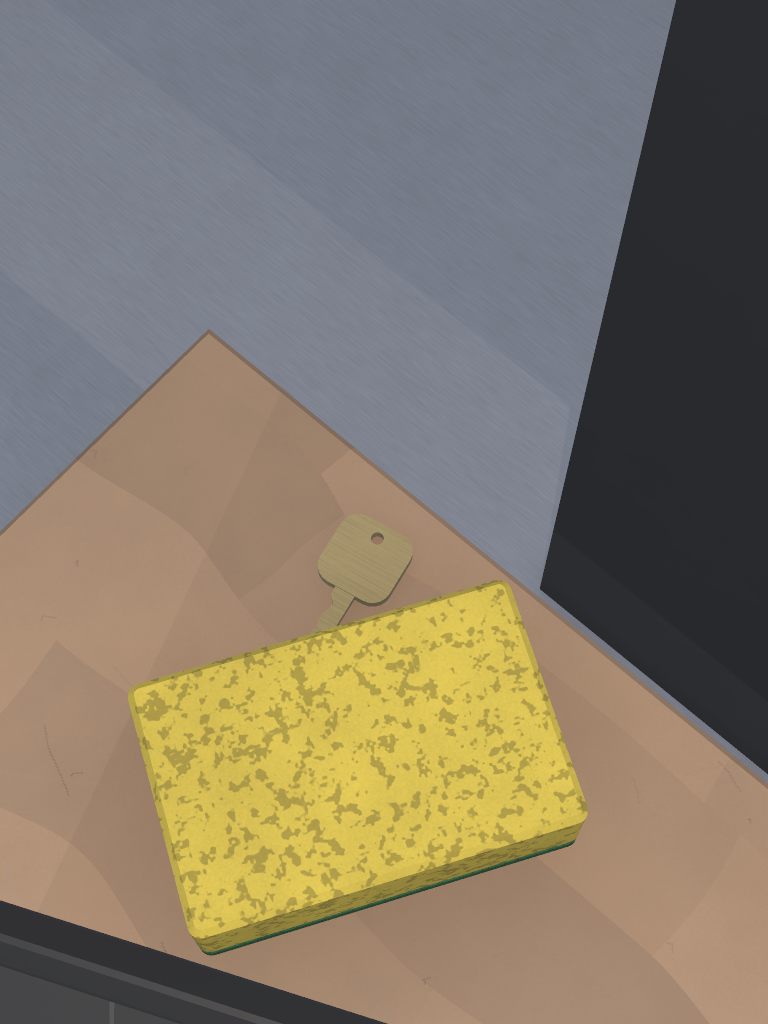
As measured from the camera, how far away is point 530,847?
0.512 metres

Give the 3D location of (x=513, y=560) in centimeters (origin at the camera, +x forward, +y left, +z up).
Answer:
(153.0, -10.9, -4.1)

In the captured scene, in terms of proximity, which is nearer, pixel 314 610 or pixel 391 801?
pixel 391 801

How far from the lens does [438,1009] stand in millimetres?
514

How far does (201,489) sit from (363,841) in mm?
135

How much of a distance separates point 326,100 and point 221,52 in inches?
4.49

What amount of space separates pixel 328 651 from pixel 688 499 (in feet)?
2.273

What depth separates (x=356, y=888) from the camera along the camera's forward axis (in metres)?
0.493

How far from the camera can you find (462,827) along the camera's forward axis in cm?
49.7

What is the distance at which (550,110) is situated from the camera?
1.695m

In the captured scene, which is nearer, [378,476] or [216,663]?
[216,663]

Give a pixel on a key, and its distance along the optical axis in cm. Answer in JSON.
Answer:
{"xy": [361, 566], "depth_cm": 56.0}

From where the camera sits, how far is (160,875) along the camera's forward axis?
20.80 inches

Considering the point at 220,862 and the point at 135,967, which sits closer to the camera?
the point at 135,967

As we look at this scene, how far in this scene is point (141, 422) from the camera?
1.909ft

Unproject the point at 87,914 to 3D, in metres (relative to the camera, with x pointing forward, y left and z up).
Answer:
(0.524, 0.086, -0.116)

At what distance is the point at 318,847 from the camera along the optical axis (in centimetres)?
49.5

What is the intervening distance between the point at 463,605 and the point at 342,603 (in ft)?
0.163
